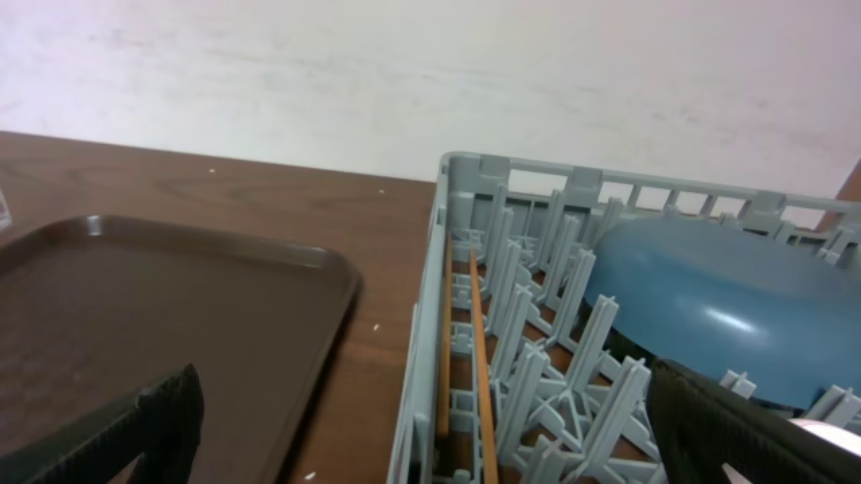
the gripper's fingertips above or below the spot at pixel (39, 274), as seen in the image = below
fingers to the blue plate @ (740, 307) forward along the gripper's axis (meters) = 0.141
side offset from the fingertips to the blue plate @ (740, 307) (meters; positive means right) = 0.180
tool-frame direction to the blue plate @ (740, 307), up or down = down
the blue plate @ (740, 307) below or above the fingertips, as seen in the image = above
